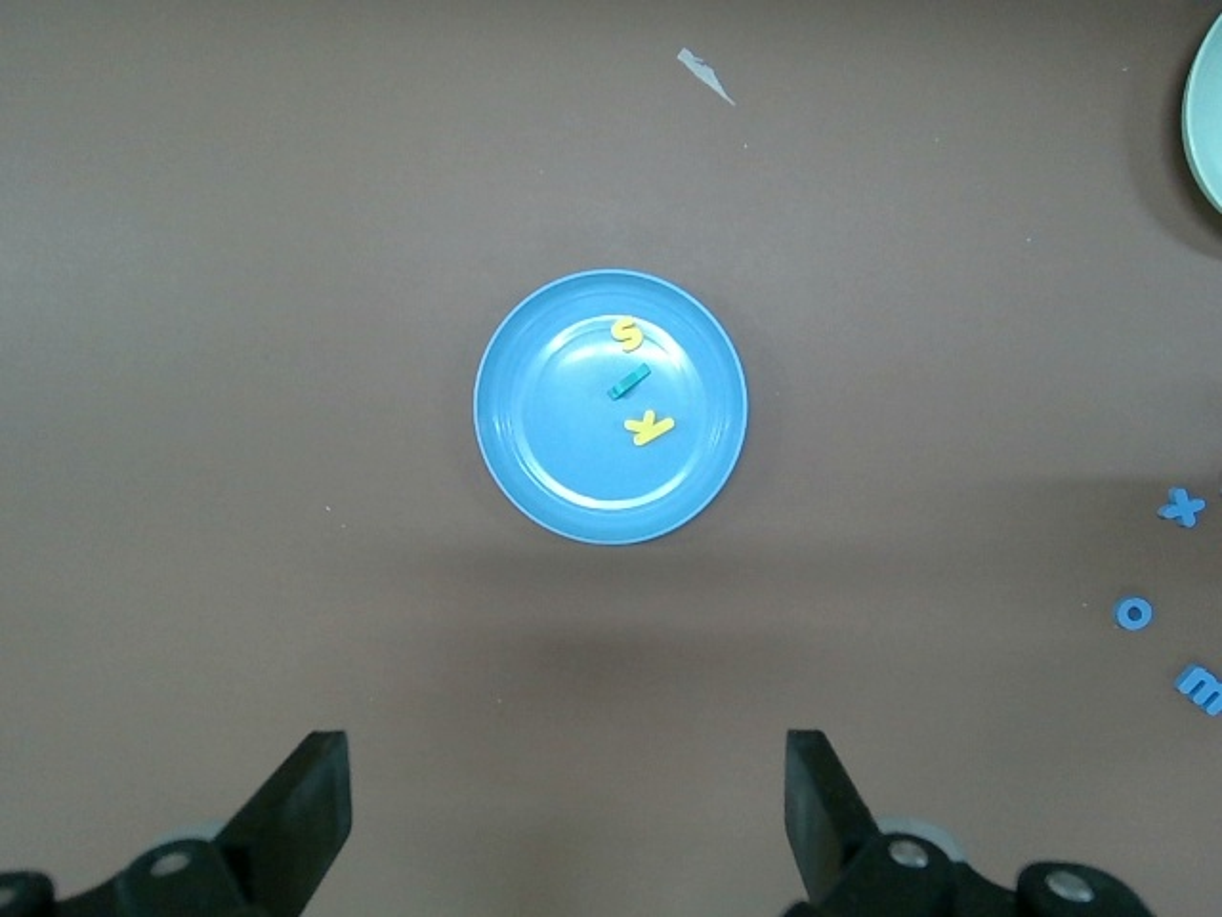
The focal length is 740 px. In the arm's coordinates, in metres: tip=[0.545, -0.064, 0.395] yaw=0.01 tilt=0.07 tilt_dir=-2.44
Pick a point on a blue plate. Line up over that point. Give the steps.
Blue plate: pixel (556, 449)
Spot straight below the gripper: (633, 479)
Error right in the image ≈ -0.058 m
Error up in the image ≈ 0.023 m
Image right, in the arm's axes = (cos(yaw), sin(yaw)) = (cos(0.01), sin(0.01)) = (1.000, 0.010)
Image up, in the arm's axes = (-sin(yaw), cos(yaw)) = (-0.010, 1.000)
Move = error right × image right + error up × image up = -0.058 × (1.000, 0.010) + 0.023 × (-0.010, 1.000) = (-0.058, 0.022) m
Goal = tip + move = (0.545, -0.064) + (-0.058, 0.022) = (0.487, -0.042) m
Length of the move = √((-0.058)² + 0.022²) = 0.062 m
Lined up before the move (within 0.02 m)? 0.062 ≥ 0.02, so no
